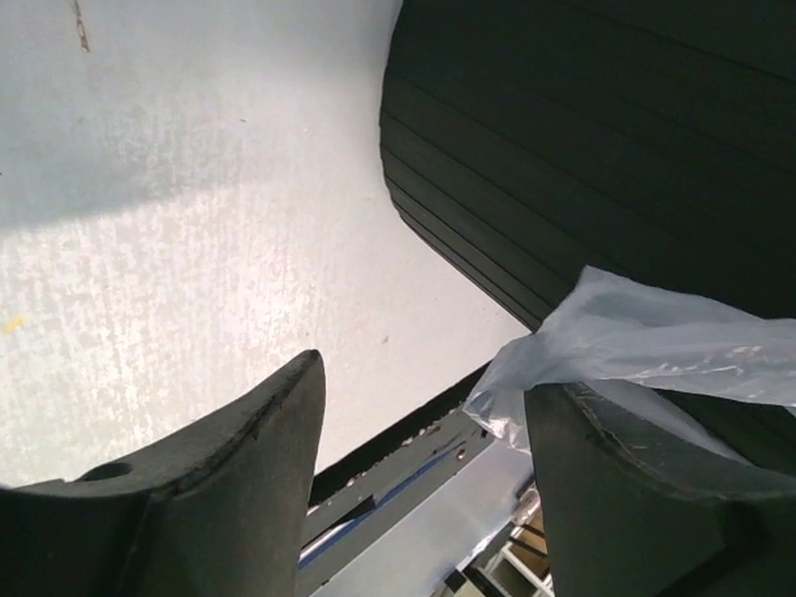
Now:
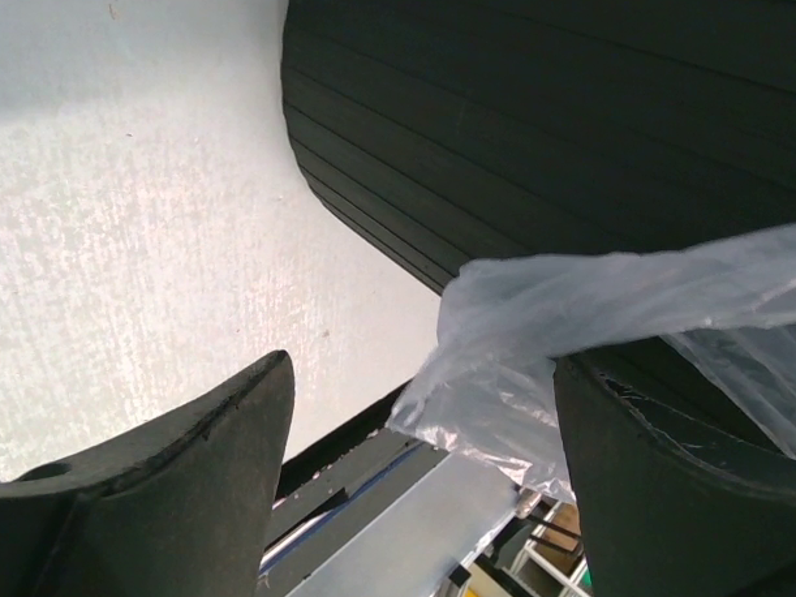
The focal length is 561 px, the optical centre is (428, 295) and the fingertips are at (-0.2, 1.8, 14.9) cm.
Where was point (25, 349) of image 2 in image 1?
[105, 348]
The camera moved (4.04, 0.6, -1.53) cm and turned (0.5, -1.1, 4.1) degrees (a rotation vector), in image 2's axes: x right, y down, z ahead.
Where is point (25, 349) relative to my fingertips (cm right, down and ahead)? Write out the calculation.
In image 1: (105, 348)
Lens distortion: small
Without the rotation = (105, 348) rotated by (-0.5, 1.1, -4.1) degrees = (124, 375)
Parallax in x = 124 - 25 = 99 px
Pixels from centre = 124 - 428 = -304 px
Depth = (focal length * move right - pixels from centre * move ahead) / parallax = (561 * 4.04 - (-304) * (-1.53)) / 99 = (2266.44 - 465.12) / 99 = 1801.32 / 99 = 18.2 cm
Right of the camera = (x - centre x) * depth / focal length = (25 - 428) * 18.2 / 561 = -13.1 cm
Down from the camera = (y - centre y) * depth / focal length = (349 - 295) * 18.2 / 561 = 1.8 cm
From the fingertips = (right, down, depth) - fingertips = (-13.1, 1.8, 18.2) - (-0.2, 1.8, 14.9) = (-12.9, 0.0, 3.3) cm
Would the fingertips close on that exact spot? no
